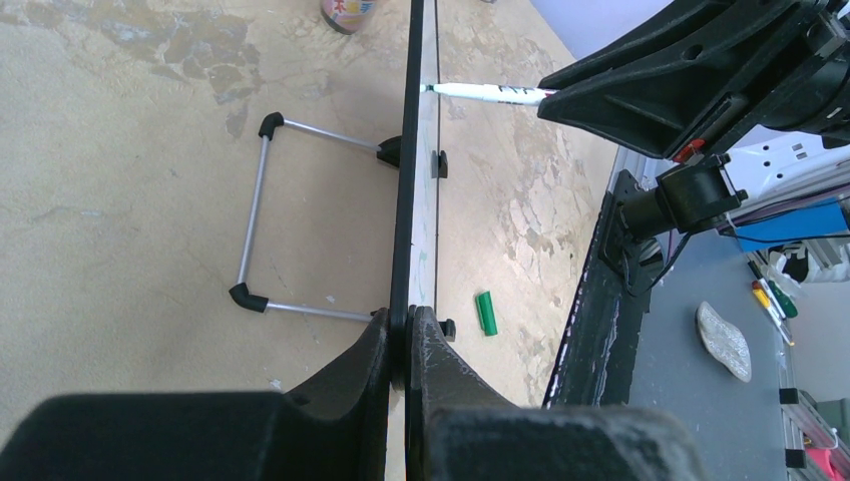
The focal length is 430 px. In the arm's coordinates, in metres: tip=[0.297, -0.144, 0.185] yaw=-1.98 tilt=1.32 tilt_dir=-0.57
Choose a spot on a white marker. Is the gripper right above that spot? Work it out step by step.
White marker: pixel (500, 94)
Going straight down, the gripper lands at: (269, 377)
Gap right in the picture ≈ 0.064 m
Gap up in the picture ≈ 0.144 m
Picture right, in the arm's axes = (cos(yaw), sin(yaw)) = (cos(-1.98), sin(-1.98)) = (-0.398, -0.917)
Picture up, in the arm's axes = (-sin(yaw), cos(yaw)) = (0.917, -0.398)
Move = gap right * picture right + gap up * picture up = 0.064 * (-0.398, -0.917) + 0.144 * (0.917, -0.398) = (0.107, -0.116) m
Goal = tip + move = (0.297, -0.144) + (0.107, -0.116) = (0.404, -0.260) m
Length of the move = sqrt(0.107^2 + (-0.116)^2) = 0.158 m
Lined up (within 0.02 m)? 0.158 >= 0.02, so no
